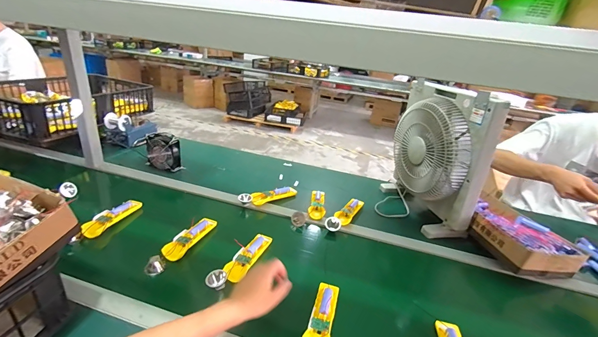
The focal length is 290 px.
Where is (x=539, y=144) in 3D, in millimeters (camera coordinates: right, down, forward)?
(882, -89, 1059)

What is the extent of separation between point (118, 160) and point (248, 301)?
91.1cm

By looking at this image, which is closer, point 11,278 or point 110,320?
point 11,278

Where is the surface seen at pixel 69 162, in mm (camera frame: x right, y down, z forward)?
(-831, -22, 1046)

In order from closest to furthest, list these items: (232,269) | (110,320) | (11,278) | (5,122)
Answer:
(11,278) → (110,320) → (232,269) → (5,122)

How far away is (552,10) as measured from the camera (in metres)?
0.290

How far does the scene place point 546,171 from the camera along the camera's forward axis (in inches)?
35.30

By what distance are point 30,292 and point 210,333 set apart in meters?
0.286

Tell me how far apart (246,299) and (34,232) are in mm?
334

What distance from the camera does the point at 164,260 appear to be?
0.656m

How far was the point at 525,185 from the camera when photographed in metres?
1.167

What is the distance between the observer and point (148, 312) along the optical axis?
0.547 metres

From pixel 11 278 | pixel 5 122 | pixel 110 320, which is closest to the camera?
pixel 11 278

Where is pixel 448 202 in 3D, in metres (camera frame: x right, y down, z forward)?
(0.439, 0.100, 0.846)

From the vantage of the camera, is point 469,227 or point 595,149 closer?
point 469,227

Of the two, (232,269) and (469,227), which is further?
(469,227)

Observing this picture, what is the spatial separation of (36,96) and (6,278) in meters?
1.080

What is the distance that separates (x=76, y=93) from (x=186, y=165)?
15.64 inches

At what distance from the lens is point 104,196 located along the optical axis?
1.130 meters

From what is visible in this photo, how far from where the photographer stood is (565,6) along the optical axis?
0.290m

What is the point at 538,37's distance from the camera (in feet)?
0.829

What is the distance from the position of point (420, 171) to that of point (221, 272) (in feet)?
2.107

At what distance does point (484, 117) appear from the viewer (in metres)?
0.714
